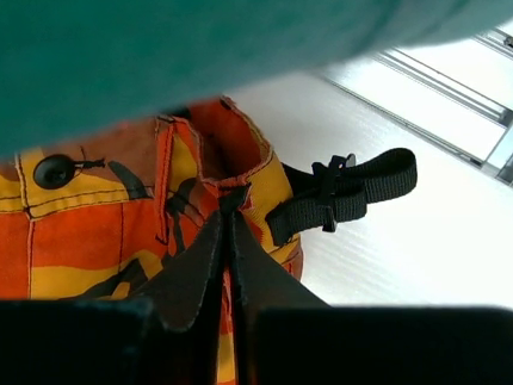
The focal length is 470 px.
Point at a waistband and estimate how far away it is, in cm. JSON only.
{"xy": [232, 160], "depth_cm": 19.7}
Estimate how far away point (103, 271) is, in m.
0.24
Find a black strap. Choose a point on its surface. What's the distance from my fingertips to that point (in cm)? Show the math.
Where the fingertips would meet: at (224, 222), depth ~ 14.9 cm
Black strap: at (351, 191), depth ~ 17.4 cm
Ahead = object depth - fingertip depth = 17.4 - 14.9 = 2.5 cm
Right of the fingertips ~ 4.7 cm
Down from the fingertips ~ -0.9 cm
Total distance = sqrt(ahead**2 + right**2 + down**2) = sqrt(2.5**2 + 4.7**2 + (-0.9)**2) = 5.4 cm
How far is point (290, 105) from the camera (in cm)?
23.6
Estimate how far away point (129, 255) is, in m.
0.24
